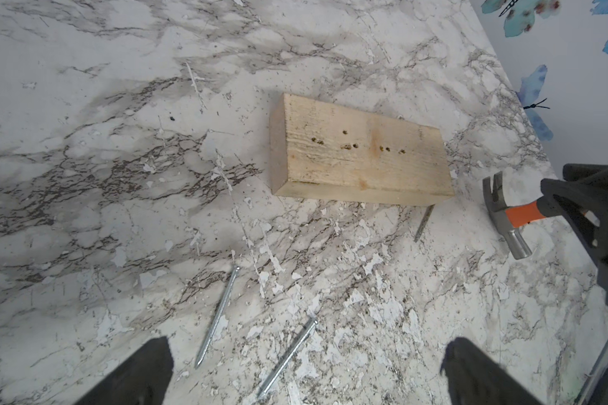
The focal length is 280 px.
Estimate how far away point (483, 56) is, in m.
0.518
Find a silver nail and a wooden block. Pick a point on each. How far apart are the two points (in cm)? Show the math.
Silver nail: at (227, 291), depth ≈ 21.7 cm
Wooden block: at (350, 155), depth ≈ 26.0 cm
Gap in the image plane ≈ 14.4 cm
Depth gap = 26.0 − 21.7 = 4.3 cm
Total distance = √(gap in the image plane² + depth gap²) = √(14.4² + 4.3²) = 15.0 cm
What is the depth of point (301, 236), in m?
0.260
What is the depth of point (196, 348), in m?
0.202
